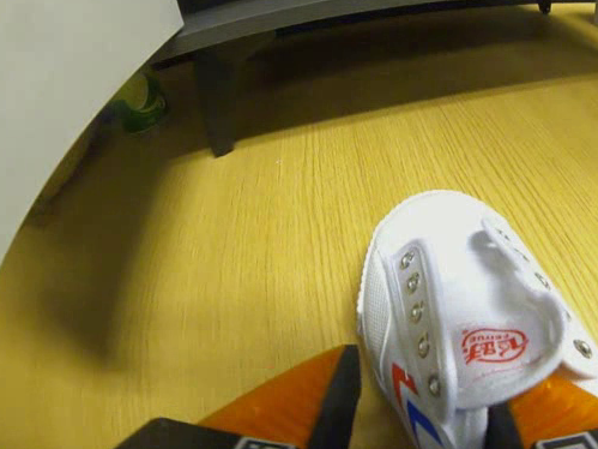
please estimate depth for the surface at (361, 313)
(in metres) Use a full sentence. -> The camera sees the surface at (361, 313) at a depth of 0.170 m.
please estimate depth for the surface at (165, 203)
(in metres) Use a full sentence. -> The camera sees the surface at (165, 203) at a depth of 0.309 m.
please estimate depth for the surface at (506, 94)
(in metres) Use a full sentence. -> The camera sees the surface at (506, 94) at a depth of 0.295 m.
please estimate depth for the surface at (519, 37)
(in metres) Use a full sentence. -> The camera sees the surface at (519, 37) at a depth of 0.368 m.
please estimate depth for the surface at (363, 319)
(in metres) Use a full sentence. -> The camera sees the surface at (363, 319) at a depth of 0.169 m.
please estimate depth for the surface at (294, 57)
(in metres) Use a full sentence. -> The camera sees the surface at (294, 57) at a depth of 0.452 m.
